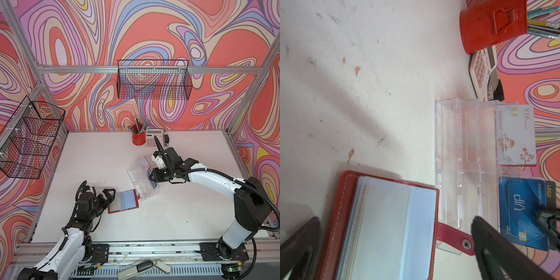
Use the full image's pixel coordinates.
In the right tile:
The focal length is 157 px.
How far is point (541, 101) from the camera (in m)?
0.64
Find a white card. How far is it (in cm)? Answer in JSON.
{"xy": [515, 135], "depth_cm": 26.6}
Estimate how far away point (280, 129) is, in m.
0.09
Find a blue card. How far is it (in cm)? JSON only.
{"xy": [522, 210], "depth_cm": 24.4}
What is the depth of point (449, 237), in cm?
18.9
